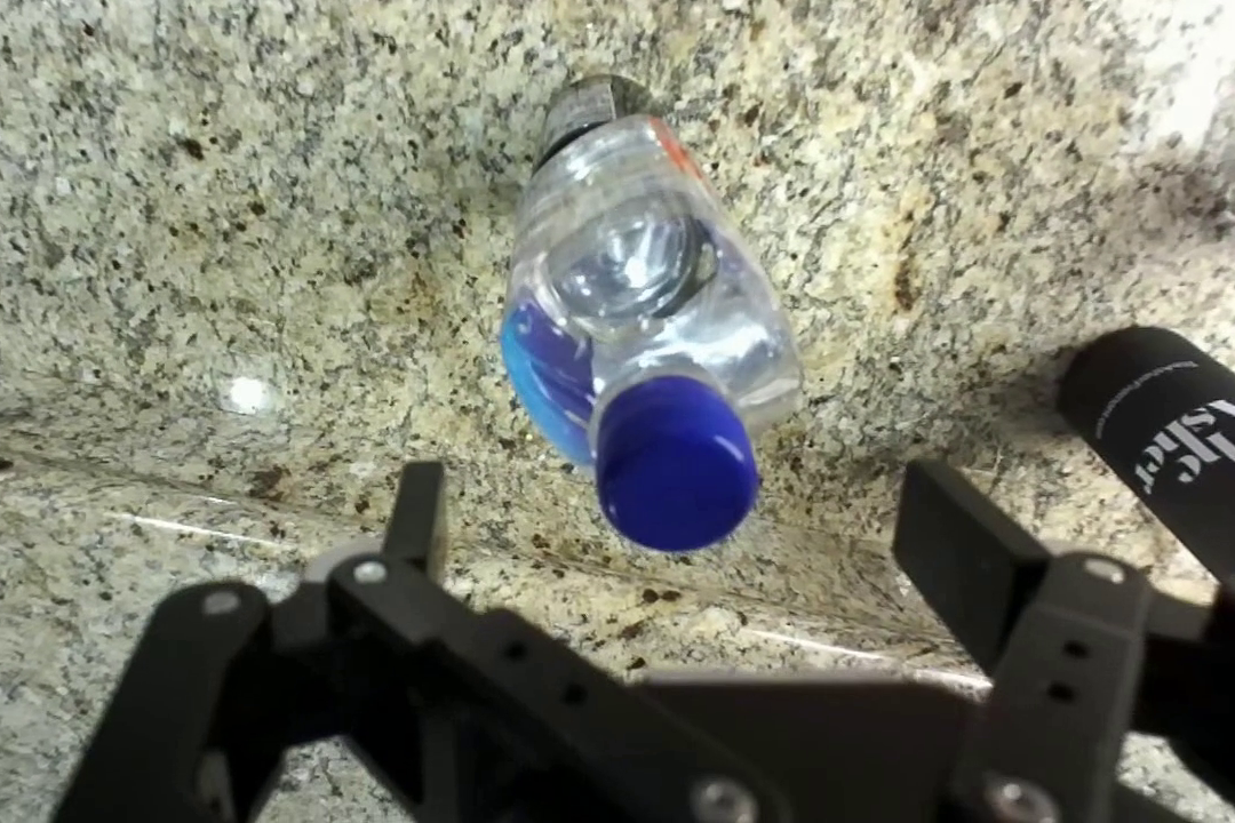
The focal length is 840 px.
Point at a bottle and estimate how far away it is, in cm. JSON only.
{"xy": [650, 356], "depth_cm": 18.0}
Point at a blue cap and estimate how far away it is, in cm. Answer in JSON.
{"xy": [676, 455], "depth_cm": 14.9}
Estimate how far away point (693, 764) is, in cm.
7.3
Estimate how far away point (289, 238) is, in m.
0.451
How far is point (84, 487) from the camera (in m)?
0.413
